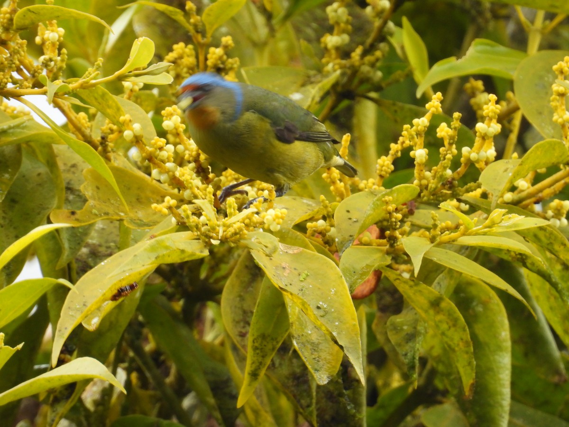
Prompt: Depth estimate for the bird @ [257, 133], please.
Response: 54.6 centimetres

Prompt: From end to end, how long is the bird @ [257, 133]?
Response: 10.2 centimetres

